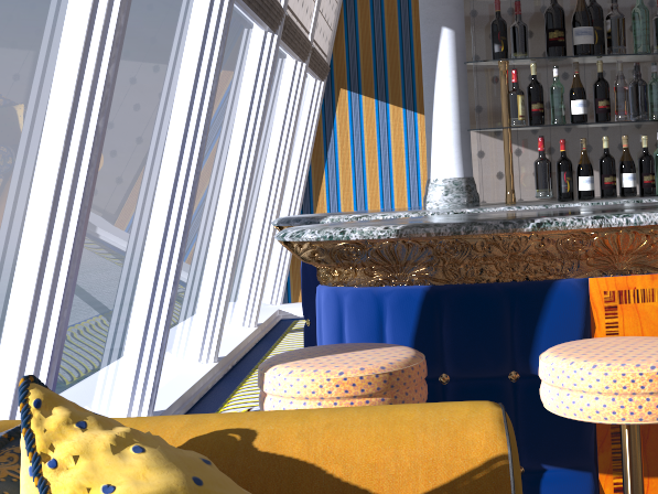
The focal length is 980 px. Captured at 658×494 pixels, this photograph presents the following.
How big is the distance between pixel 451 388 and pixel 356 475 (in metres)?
1.26

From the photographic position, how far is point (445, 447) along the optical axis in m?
1.36

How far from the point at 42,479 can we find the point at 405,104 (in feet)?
27.4

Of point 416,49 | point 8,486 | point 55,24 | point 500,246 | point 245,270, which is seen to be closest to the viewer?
point 8,486

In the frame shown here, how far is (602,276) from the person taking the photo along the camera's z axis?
8.31 ft

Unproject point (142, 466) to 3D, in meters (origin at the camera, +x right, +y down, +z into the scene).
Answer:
(-0.18, 0.21, 0.98)

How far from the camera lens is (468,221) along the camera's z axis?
99.6 inches

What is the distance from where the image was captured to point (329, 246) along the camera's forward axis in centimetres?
259

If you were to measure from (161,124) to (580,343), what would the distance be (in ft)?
73.9

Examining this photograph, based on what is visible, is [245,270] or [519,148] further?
[245,270]

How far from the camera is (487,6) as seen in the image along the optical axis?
380 centimetres

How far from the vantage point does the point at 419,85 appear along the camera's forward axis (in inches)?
357

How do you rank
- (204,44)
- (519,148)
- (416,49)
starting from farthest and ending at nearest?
(416,49), (204,44), (519,148)

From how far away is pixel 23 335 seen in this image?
328 centimetres

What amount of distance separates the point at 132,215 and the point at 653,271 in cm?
2202

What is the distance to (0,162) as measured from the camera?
2225 centimetres

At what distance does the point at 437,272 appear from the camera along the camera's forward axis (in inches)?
101

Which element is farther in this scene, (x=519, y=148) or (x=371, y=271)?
(x=519, y=148)

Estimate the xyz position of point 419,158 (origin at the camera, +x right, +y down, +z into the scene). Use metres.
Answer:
(0.85, -0.83, 9.13)

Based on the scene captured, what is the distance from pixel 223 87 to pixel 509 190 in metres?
21.8

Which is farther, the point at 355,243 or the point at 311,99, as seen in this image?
the point at 311,99

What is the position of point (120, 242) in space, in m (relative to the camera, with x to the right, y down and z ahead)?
(-4.93, -0.14, 23.76)

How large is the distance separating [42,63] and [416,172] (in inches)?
627
